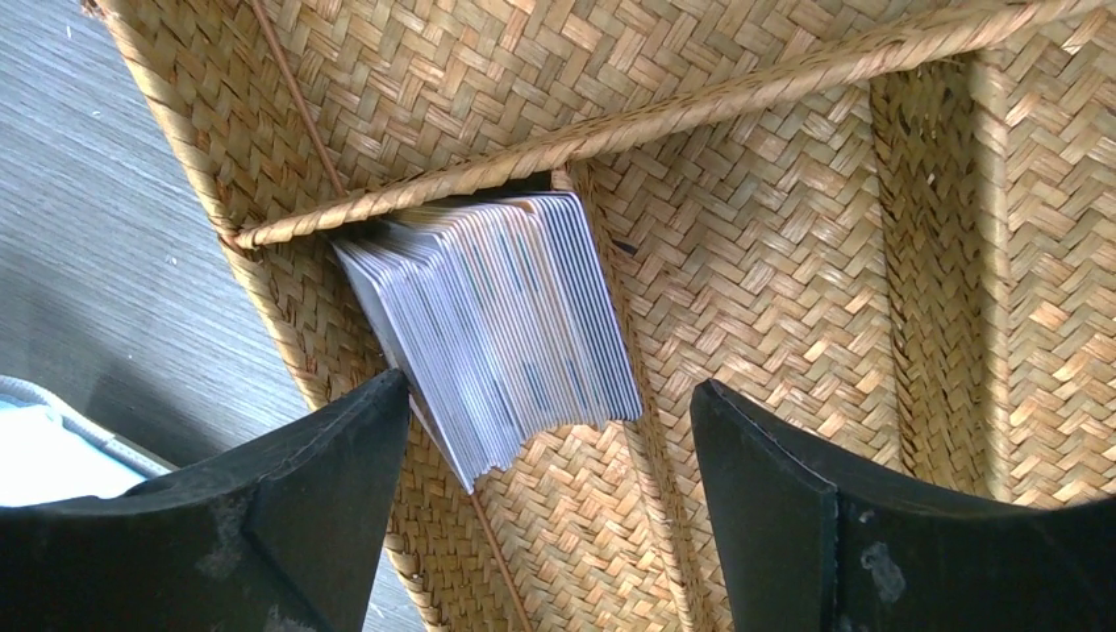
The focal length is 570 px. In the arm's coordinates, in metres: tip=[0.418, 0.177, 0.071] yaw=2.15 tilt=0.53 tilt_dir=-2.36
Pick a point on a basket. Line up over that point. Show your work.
Basket: at (835, 158)
Where the gripper would land: (549, 382)
Gap right in the image ≈ 0.081 m
Gap up in the image ≈ 0.054 m
Image right, in the arm's axes = (cos(yaw), sin(yaw)) = (cos(2.15), sin(2.15)) = (-0.547, 0.837)
Image up, in the arm's axes = (-sin(yaw), cos(yaw)) = (-0.837, -0.547)
Move = gap right · image right + gap up · image up = 0.081 · (-0.547, 0.837) + 0.054 · (-0.837, -0.547) = (-0.090, 0.038) m
Target = tip + move = (0.418, 0.177) + (-0.090, 0.038) = (0.328, 0.215) m
Distance to move = √((-0.090)² + 0.038²) = 0.098 m
Already lined up (within 0.02 m)? 0.098 ≥ 0.02, so no
